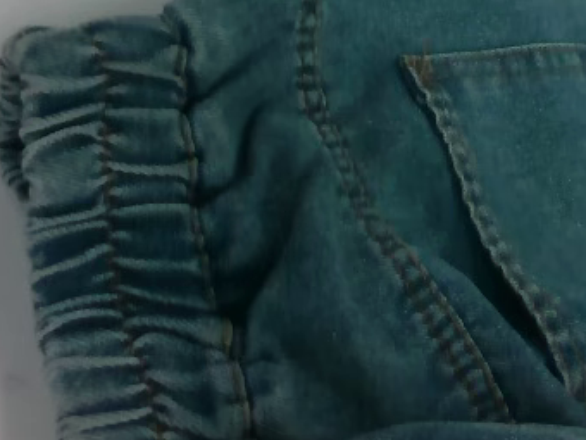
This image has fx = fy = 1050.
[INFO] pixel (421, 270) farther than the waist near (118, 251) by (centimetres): 4.8
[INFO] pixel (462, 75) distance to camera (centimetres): 31.5
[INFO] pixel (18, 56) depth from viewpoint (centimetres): 21.8
